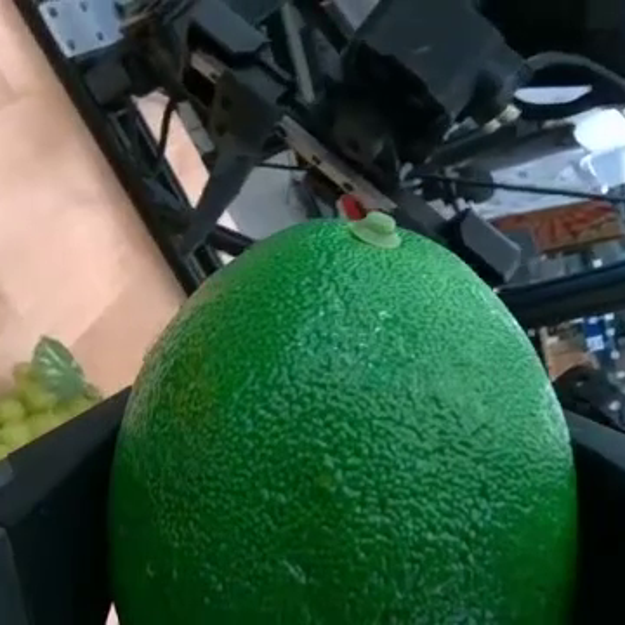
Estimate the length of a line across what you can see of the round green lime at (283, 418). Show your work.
Real size: about 6.1 cm
Edge pixels: (124, 418), (563, 418)
Size in the image = 563 - 124 = 439 px
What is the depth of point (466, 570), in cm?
6.4
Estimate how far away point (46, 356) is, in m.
0.37
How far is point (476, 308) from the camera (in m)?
0.08
